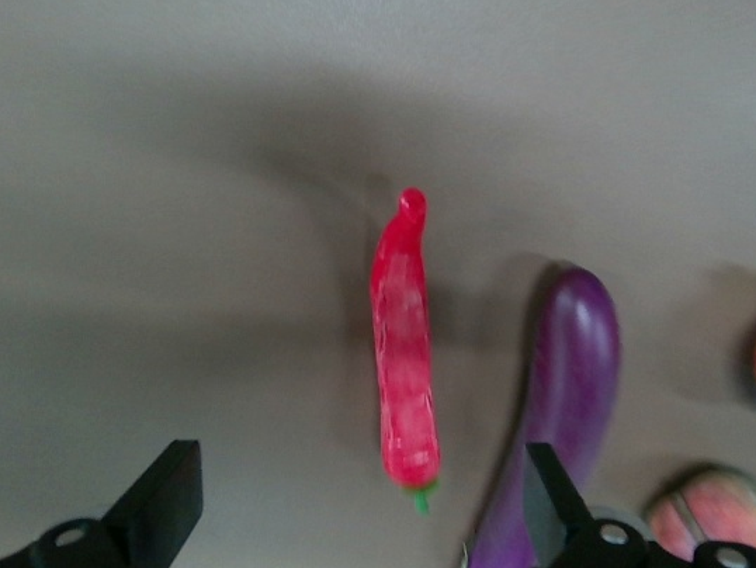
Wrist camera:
[request] In the camera image, which side of the hand is the eggplant on: right or left?
[reply] Right.
[request] Compared with the eggplant, is the chili on the right or the left in the picture?
[reply] Left.
[request] If the gripper were moved 40 millimetres forward, would its fingertips pass beyond the chili? Yes or no?
[reply] No.
